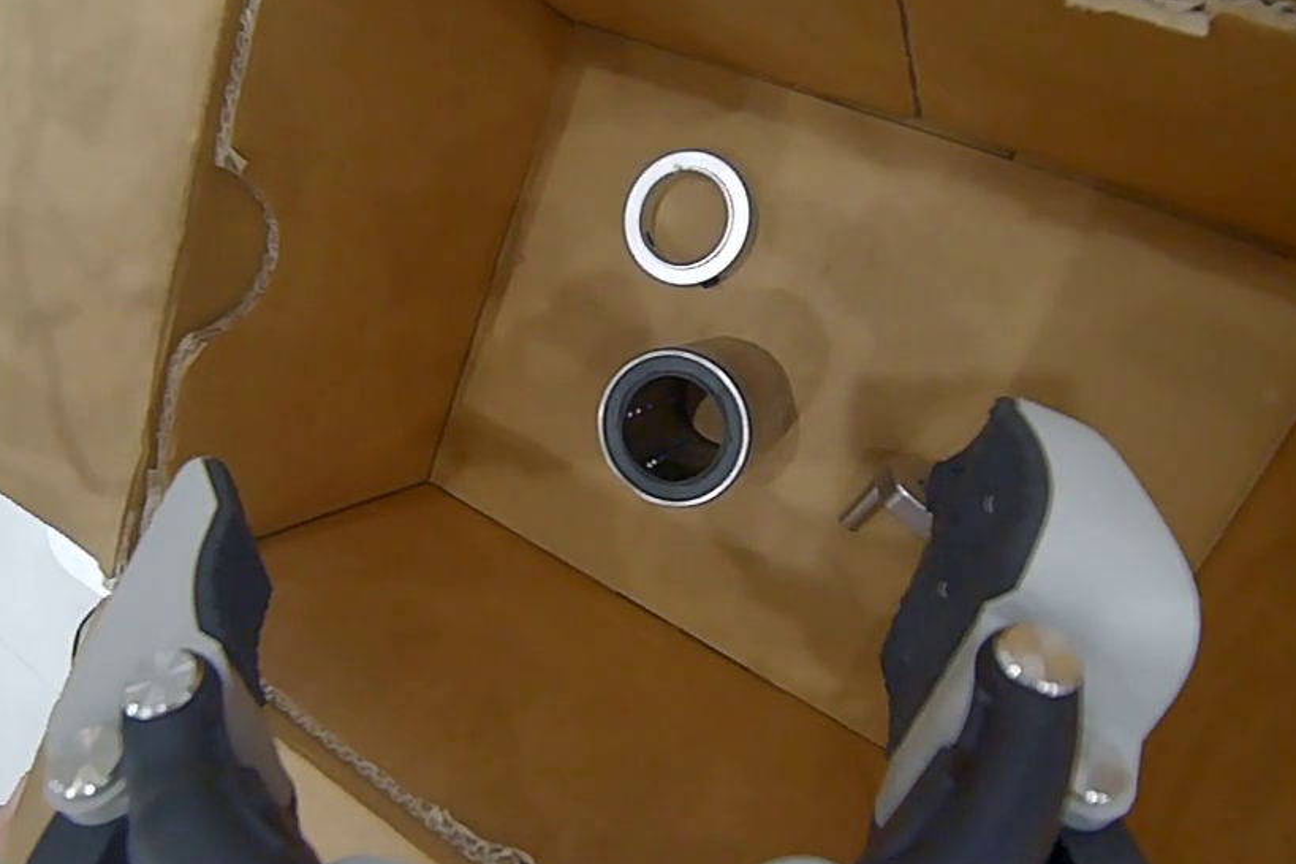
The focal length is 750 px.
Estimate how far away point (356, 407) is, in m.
0.292
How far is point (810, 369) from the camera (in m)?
0.285
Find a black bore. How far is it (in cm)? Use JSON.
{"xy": [674, 429], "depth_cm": 27.2}
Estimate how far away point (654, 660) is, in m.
0.301
